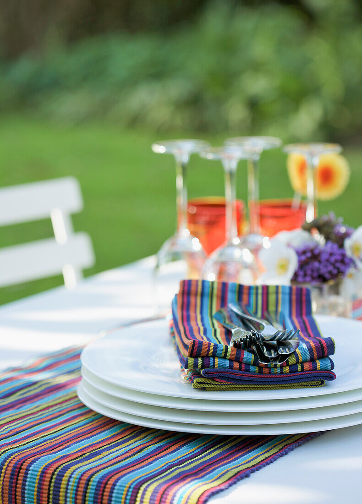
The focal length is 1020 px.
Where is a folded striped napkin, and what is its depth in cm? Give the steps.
Pixel: (239, 363)
Endpoints: (172, 323), (331, 353)
Size in the image = √((331 − 172)² + (353 − 323)²) = 162 px
Physical size ≈ 14.1 cm
Distance from the camera = focal length × physical size / size in the image = 1020 × 14.1 / 162 = 88.8 cm
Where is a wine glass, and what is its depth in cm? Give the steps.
Pixel: (182, 242)
Endpoints: (168, 309), (183, 139)
Size in the image = √((183 − 168)² + (309 − 139)²) = 171 px
Physical size ≈ 20.0 cm
Distance from the camera = focal length × physical size / size in the image = 1020 × 20.0 / 171 = 119.3 cm
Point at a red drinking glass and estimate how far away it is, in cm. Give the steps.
Pixel: (211, 221)
Endpoints: (189, 231), (244, 205)
Size in the image = √((244 − 189)² + (231 − 205)²) = 61 px
Physical size ≈ 7.9 cm
Distance from the camera = focal length × physical size / size in the image = 1020 × 7.9 / 61 = 132.1 cm
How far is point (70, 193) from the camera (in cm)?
179.3
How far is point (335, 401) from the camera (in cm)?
84.2
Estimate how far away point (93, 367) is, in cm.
91.1
